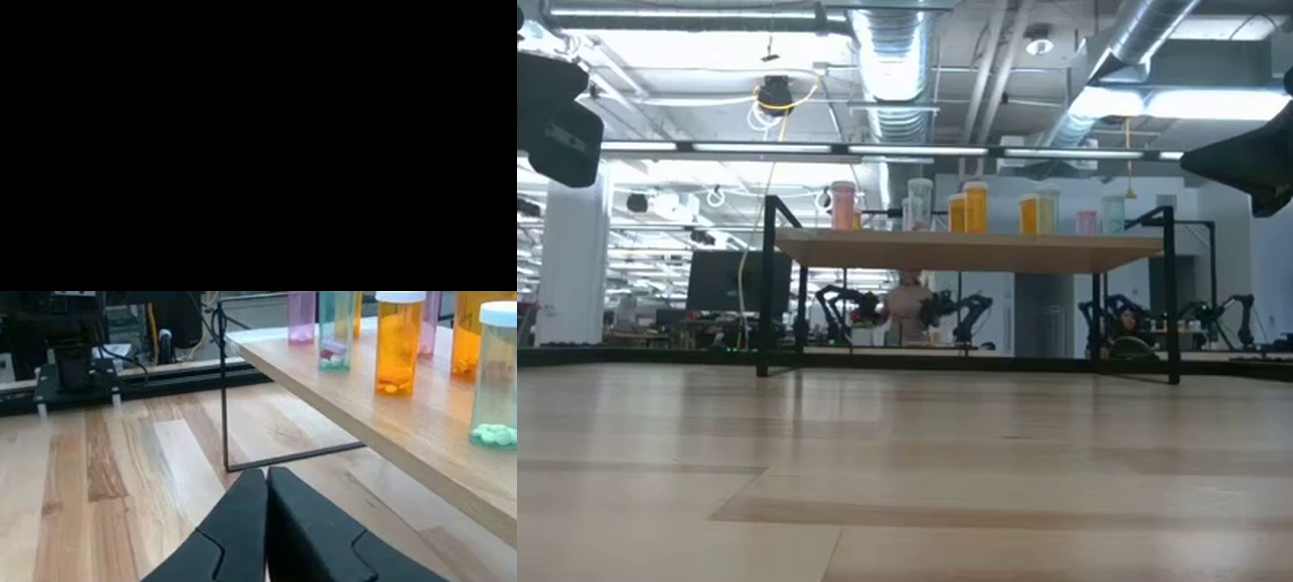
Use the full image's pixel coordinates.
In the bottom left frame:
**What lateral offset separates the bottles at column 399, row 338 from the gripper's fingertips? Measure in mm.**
My estimate is 92 mm to the right.

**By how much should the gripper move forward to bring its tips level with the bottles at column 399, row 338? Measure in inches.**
Estimated 7.1 in.

